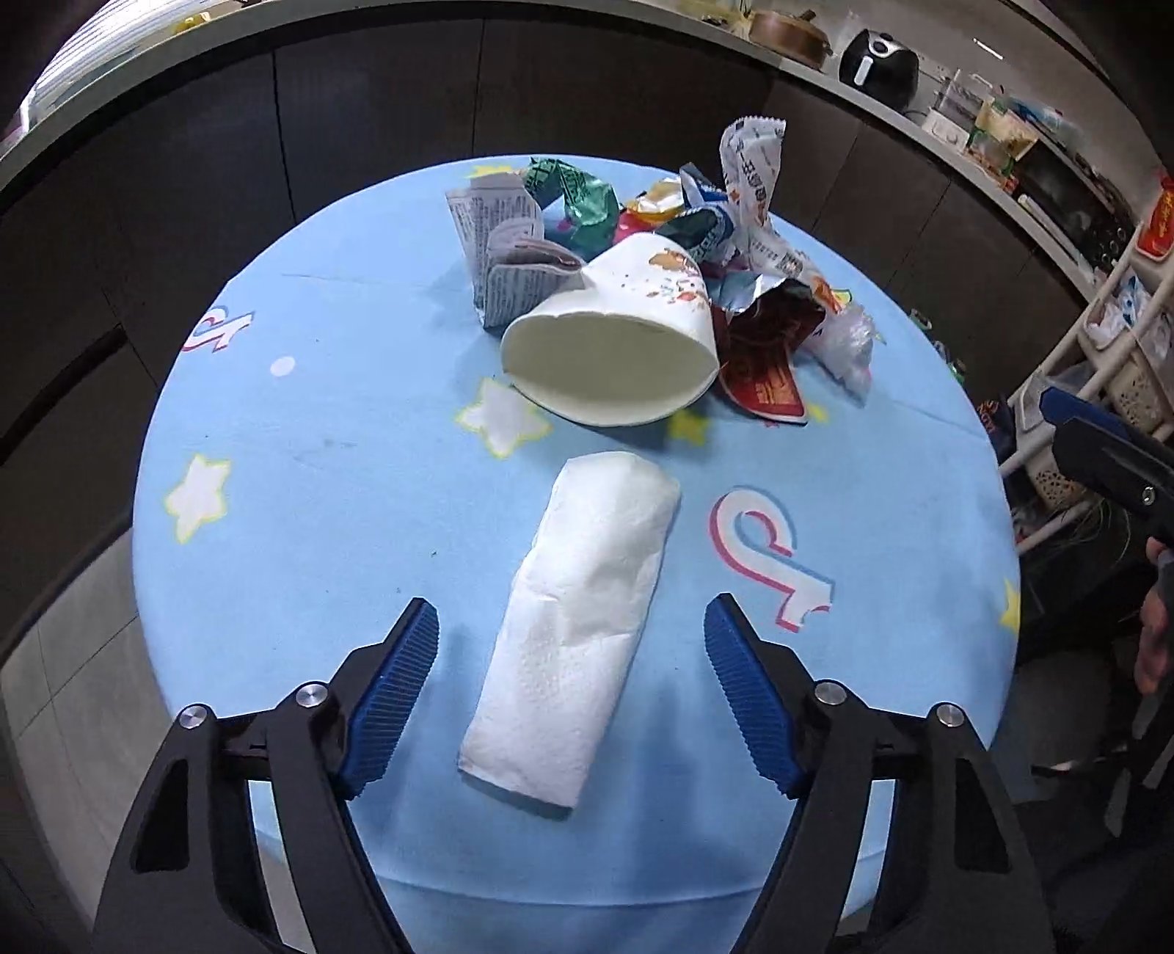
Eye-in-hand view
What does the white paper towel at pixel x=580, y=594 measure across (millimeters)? 40 mm
